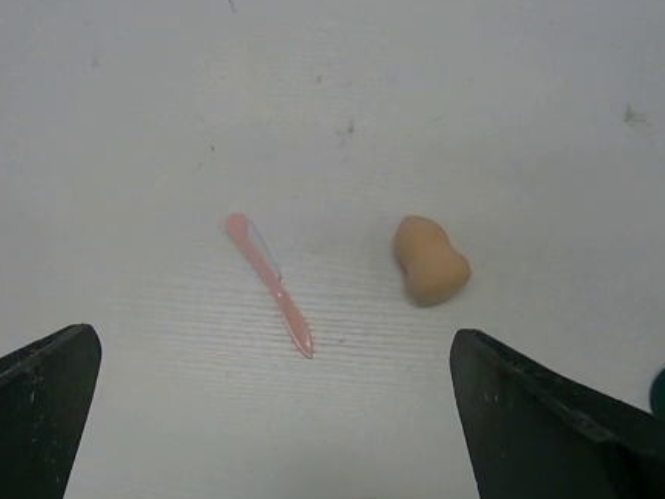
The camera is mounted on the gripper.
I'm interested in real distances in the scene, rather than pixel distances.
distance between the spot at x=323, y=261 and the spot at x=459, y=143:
123 millimetres.
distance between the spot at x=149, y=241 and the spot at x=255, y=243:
70 millimetres.
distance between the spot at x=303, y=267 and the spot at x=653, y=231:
226 millimetres.
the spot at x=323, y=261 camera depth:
388 millimetres.
